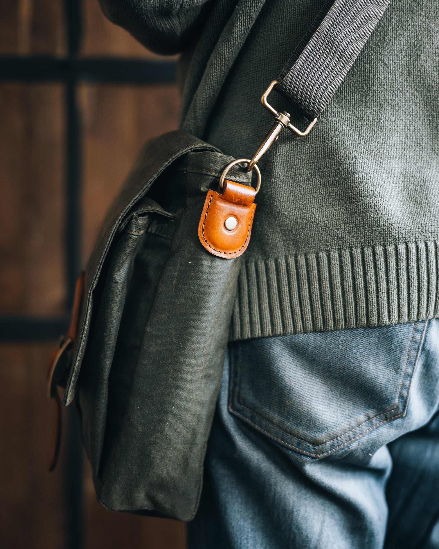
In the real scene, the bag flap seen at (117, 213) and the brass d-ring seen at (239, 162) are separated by 9.9 cm, point to point.
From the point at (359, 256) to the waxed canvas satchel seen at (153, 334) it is 16.9 cm.
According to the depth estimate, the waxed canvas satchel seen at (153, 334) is 35.9 cm from the camera.
